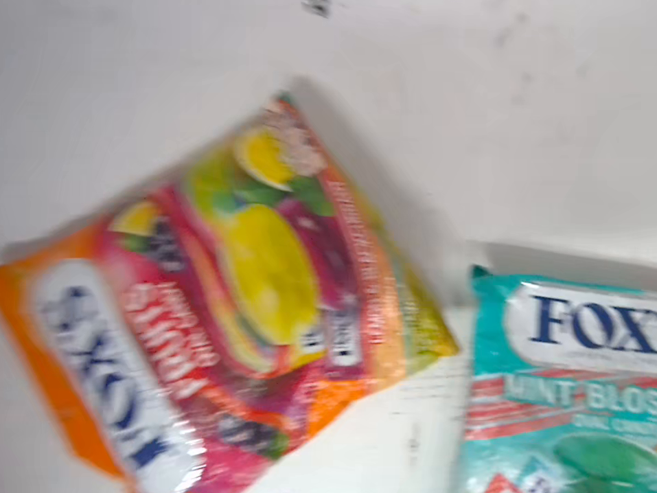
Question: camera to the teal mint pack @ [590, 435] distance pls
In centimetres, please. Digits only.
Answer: 17.6

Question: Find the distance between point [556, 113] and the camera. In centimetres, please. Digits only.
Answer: 22.1

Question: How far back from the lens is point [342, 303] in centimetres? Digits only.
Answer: 19.0

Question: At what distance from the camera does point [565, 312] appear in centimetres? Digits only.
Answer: 19.0

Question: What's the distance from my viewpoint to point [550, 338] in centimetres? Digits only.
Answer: 18.8

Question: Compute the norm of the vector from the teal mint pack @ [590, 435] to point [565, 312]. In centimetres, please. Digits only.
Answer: 4.9

